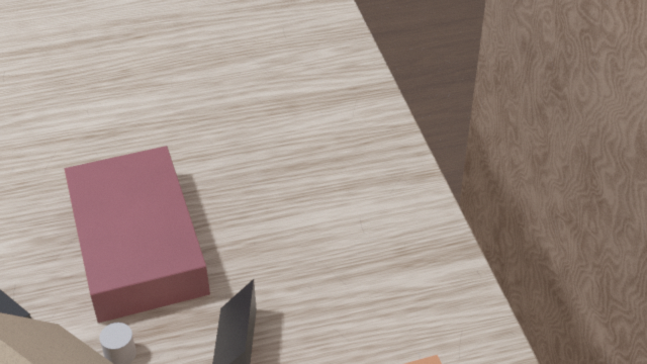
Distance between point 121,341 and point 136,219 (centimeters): 13.2
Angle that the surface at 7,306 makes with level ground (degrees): 0
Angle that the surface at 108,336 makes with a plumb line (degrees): 90
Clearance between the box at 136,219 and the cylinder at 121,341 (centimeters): 2.6
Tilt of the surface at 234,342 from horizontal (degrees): 53
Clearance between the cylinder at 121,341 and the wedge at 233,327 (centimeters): 6.9
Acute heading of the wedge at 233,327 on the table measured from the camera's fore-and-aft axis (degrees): 3
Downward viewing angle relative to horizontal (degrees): 44
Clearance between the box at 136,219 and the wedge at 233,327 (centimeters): 1.9
